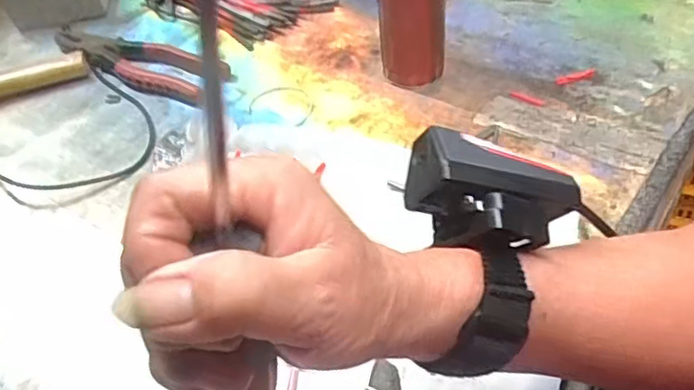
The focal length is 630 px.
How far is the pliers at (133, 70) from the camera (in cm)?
63.4
